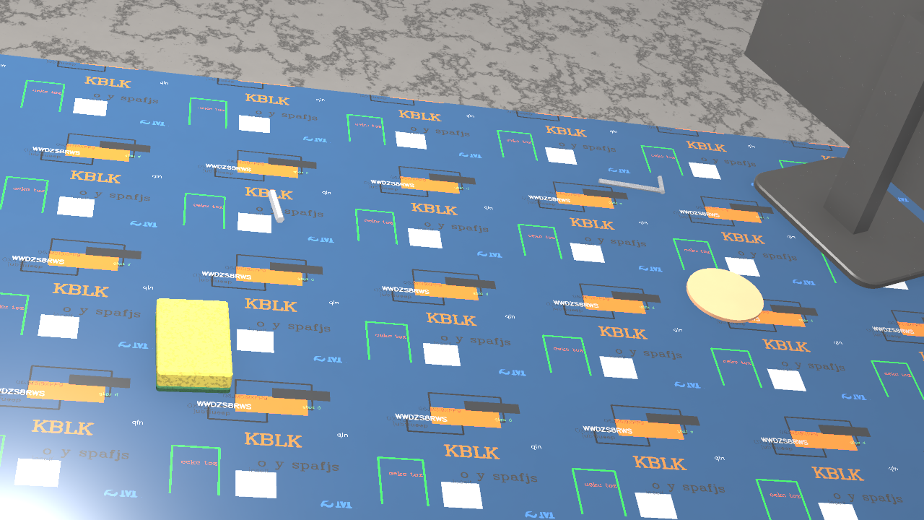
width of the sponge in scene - 7 cm.
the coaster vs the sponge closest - The sponge.
